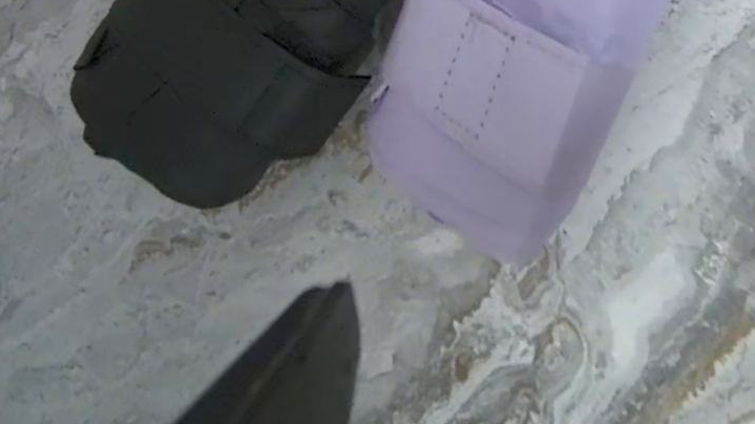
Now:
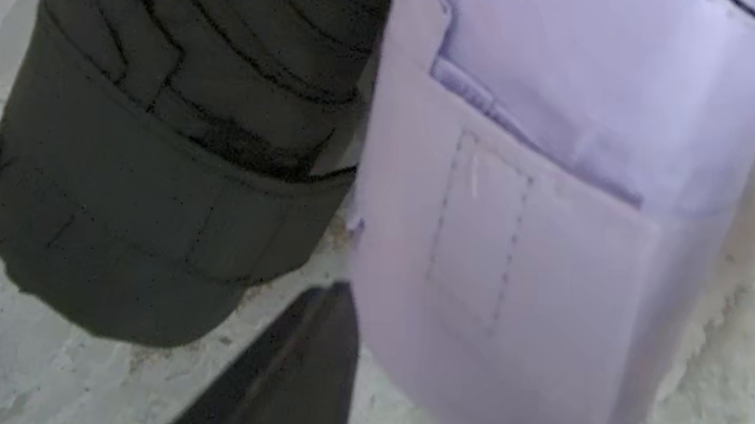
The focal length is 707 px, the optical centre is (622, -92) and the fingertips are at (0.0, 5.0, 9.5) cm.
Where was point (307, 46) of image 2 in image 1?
out of view
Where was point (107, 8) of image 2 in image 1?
out of view
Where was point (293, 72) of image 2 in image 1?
out of view
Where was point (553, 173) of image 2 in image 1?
[527, 32]
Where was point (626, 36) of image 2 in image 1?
out of view
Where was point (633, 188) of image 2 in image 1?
[573, 43]
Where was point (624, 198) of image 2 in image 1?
[568, 46]
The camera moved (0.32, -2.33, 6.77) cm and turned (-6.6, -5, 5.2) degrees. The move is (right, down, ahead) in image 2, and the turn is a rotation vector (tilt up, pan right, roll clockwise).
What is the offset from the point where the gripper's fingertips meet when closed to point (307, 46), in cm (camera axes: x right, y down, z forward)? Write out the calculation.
Same point in image 1: out of view, so can't triangulate
Depth ≈ 12.7 cm
Right of the camera ≈ -5.7 cm
Down from the camera ≈ 2.3 cm
From the fingertips = (right, down, depth) - fingertips = (-5.7, 2.3, 12.7) - (0.0, 5.0, 9.5) = (-5.7, -2.7, 3.2) cm
Is that point where the fingertips would close? no
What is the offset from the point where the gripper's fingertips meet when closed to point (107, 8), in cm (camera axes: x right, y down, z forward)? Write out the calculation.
Same point in image 1: out of view, so can't triangulate
Depth ≈ 13.1 cm
Right of the camera ≈ -9.5 cm
Down from the camera ≈ 1.7 cm
From the fingertips = (right, down, depth) - fingertips = (-9.5, 1.7, 13.1) - (0.0, 5.0, 9.5) = (-9.5, -3.3, 3.6) cm
Is that point where the fingertips would close? no
